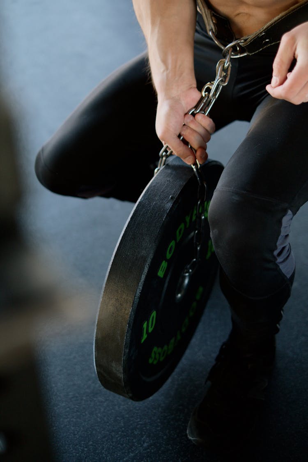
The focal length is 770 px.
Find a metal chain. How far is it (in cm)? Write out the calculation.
Location: (167, 152)
Opposite edges: (178, 299), (228, 44)
Size in pixels = sqrt((228 - 178)**2 + (299 - 44)**2) = 260 px
Real size ~ 46.1 cm
Depth = focal length * real size / size in pixels = 770 * 46.1 / 260 = 136.5 cm
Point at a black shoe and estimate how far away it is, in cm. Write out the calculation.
Location: (232, 396)
Opposite edges: (209, 448), (273, 336)
Size in pixels = sqrt((273 - 209)**2 + (448 - 336)**2) = 129 px
Real size ~ 25.5 cm
Depth = focal length * real size / size in pixels = 770 * 25.5 / 129 = 152.2 cm
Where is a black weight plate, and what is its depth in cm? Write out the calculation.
Location: (153, 283)
Opposite edges: (126, 396), (187, 165)
Size in pixels = sqrt((187 - 126)**2 + (396 - 165)**2) = 239 px
Real size ~ 41.7 cm
Depth = focal length * real size / size in pixels = 770 * 41.7 / 239 = 134.3 cm
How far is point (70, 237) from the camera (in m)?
2.007
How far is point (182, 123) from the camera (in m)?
1.363
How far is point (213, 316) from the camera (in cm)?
175.0
